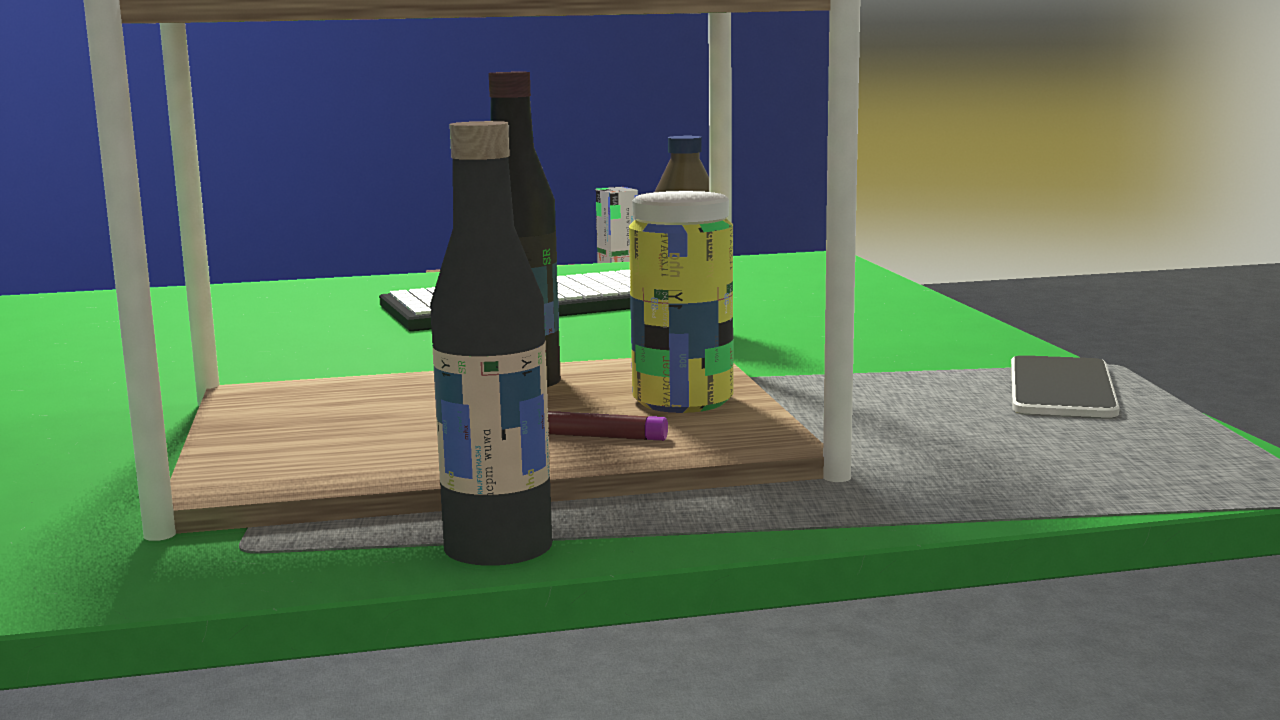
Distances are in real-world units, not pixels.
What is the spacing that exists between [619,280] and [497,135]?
74.3 cm

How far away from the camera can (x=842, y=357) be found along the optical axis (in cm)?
83.9

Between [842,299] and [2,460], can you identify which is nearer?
[842,299]

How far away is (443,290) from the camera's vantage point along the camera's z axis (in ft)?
2.343

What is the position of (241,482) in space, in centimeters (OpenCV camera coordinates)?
(-24.1, 7.4, 83.5)

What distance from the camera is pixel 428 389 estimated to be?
1037 millimetres

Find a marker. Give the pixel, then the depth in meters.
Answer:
(607, 425), 0.901 meters

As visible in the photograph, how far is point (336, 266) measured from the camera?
12.665ft

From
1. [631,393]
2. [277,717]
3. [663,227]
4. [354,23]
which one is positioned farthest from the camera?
[354,23]

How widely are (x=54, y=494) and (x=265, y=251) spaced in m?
2.893

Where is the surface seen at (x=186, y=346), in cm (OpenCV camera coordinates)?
(-41.3, -1.2, 125.9)

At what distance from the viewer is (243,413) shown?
3.224ft

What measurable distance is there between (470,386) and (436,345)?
3.0 centimetres

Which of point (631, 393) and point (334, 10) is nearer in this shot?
point (334, 10)

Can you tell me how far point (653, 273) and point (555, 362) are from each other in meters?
0.139

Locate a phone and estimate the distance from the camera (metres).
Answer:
[1063, 387], 1.032 metres

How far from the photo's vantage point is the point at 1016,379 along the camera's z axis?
1057 millimetres

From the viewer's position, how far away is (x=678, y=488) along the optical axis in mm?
847

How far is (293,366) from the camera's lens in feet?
3.865
